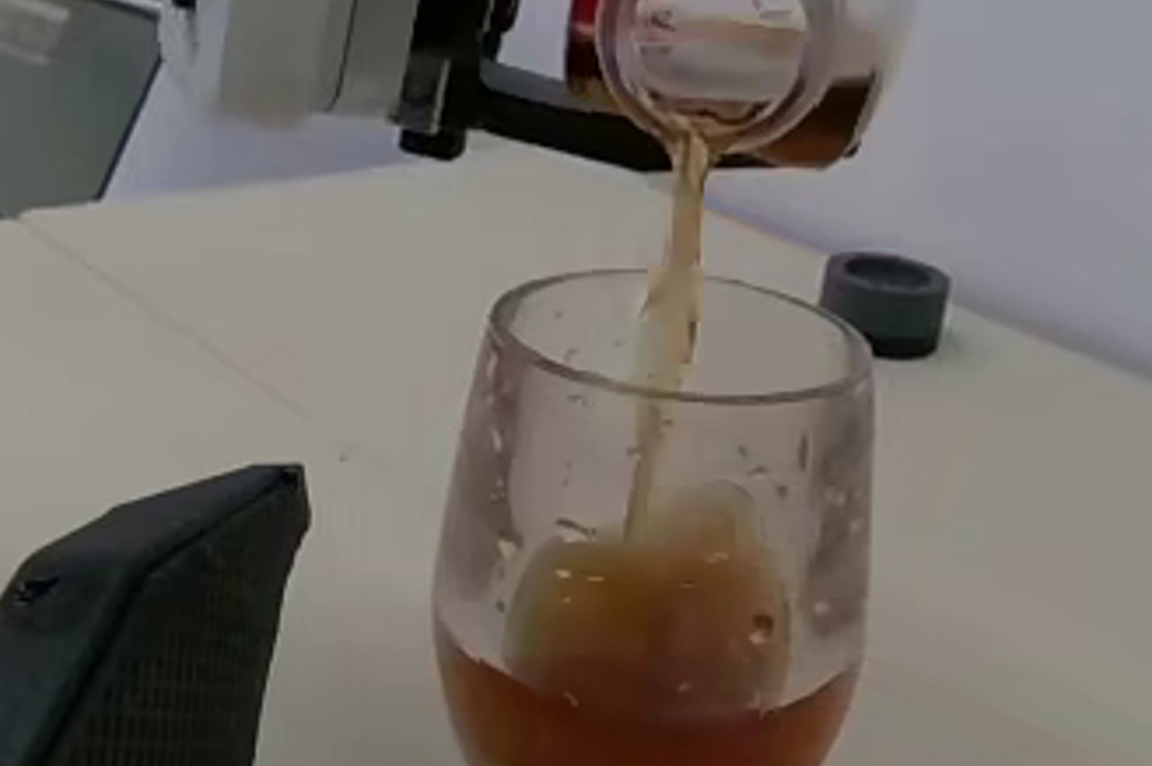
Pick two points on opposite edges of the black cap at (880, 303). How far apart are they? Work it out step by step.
True span: about 6.2 cm
Edges: (820, 290), (943, 318)
Apparent span = sqrt((943 - 820)^2 + (318 - 290)^2) = 126 px
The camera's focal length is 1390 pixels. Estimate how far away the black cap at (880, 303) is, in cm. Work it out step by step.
Distance = focal length * true span / apparent span = 1390 * 6.2 / 126 = 68.4 cm
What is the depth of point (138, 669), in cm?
7.3
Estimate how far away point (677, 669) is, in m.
0.197
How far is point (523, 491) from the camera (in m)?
0.199
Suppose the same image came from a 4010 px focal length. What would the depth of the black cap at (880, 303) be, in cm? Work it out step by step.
Distance = focal length * true span / apparent span = 4010 * 6.2 / 126 = 197.3 cm
